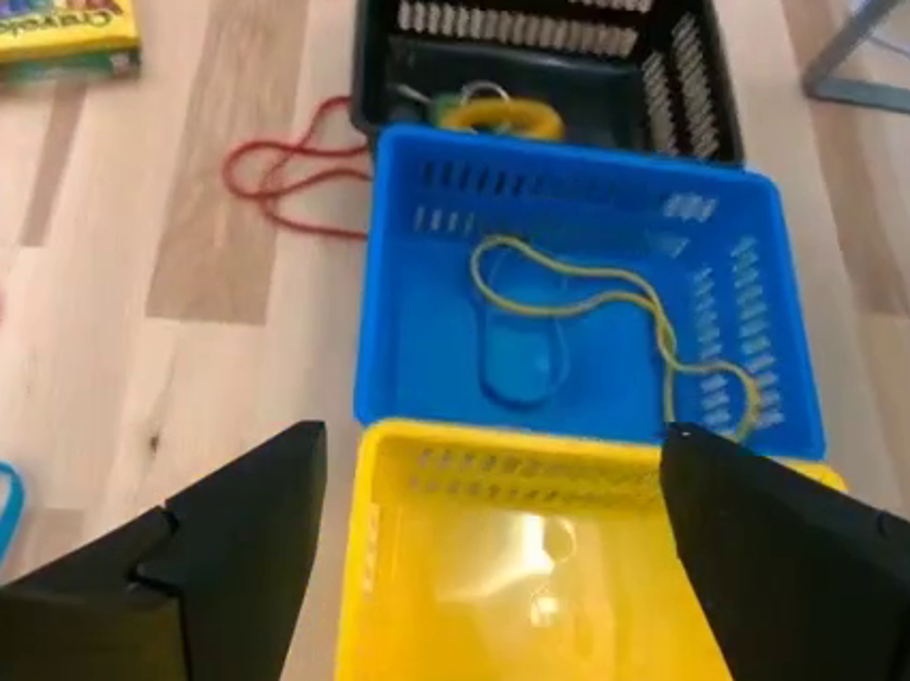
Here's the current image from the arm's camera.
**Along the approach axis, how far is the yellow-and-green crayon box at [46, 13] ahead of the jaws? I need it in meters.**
Around 0.237 m.

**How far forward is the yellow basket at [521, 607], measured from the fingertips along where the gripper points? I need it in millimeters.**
Around 98 mm.

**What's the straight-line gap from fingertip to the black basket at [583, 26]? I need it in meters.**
Around 0.284 m.

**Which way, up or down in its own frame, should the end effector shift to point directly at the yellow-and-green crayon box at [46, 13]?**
Up.

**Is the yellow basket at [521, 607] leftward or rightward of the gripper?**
Right.

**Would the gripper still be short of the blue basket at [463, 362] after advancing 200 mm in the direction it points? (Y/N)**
N.

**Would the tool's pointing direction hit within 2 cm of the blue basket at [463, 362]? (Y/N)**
N.

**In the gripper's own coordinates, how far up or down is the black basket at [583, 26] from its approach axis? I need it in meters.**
0.075 m up.

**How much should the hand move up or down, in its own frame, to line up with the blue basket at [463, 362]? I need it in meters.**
0.054 m down.

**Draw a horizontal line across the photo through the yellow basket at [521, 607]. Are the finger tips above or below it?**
Above.

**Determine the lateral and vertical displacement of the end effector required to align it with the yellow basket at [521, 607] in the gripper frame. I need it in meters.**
0.022 m to the right; 0.120 m down.

